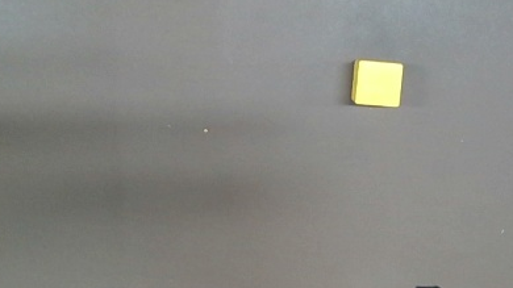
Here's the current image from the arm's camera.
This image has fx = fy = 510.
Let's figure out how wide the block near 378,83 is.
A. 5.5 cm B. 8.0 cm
A
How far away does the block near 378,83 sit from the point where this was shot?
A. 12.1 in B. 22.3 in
B
